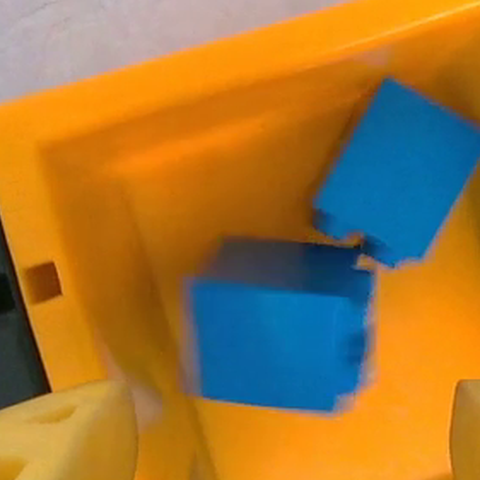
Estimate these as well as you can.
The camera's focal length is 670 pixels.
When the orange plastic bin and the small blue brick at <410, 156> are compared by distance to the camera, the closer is the small blue brick.
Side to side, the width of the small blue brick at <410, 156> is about 0.031 m.
